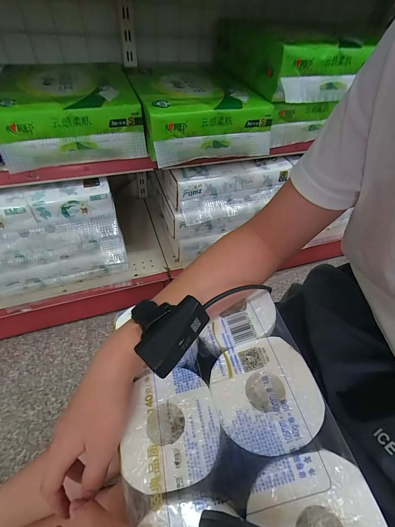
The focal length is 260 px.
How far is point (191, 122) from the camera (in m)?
0.586
